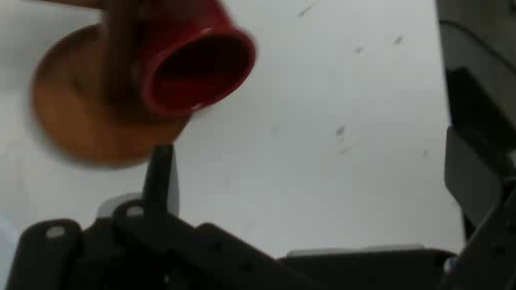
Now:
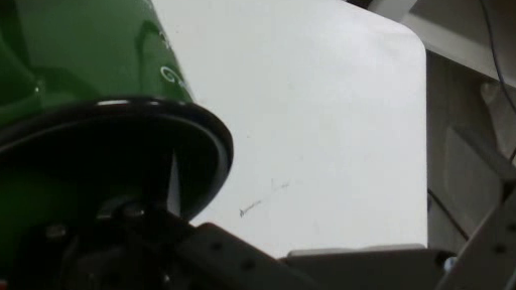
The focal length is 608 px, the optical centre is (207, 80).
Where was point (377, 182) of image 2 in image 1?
out of view
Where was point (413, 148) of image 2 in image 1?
out of view
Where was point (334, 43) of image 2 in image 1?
out of view
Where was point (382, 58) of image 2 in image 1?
out of view
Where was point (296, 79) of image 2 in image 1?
out of view
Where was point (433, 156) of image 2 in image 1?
out of view
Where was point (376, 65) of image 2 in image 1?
out of view
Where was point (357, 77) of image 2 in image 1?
out of view
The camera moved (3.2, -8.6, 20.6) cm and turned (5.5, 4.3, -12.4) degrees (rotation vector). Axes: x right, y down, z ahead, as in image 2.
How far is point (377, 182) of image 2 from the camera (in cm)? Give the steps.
Match in image 1: out of view, so can't triangulate
Estimated depth: about 49.1 cm
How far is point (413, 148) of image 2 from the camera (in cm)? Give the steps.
Match in image 1: out of view, so can't triangulate
Estimated depth: about 52.3 cm
